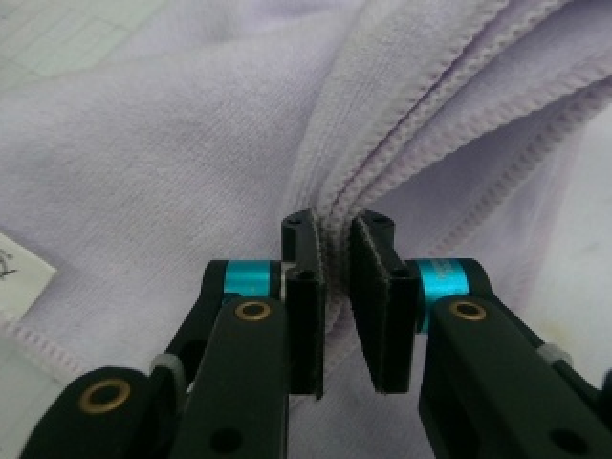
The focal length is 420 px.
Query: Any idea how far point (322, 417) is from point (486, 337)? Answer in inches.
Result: 2.3
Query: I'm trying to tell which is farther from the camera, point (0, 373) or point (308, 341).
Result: point (0, 373)
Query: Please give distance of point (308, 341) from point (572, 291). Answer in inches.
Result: 4.1
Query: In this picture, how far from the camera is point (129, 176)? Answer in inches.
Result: 5.2
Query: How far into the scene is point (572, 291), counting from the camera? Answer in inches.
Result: 5.4
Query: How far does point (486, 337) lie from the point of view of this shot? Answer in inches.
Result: 2.5
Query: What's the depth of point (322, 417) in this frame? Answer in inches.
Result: 4.2
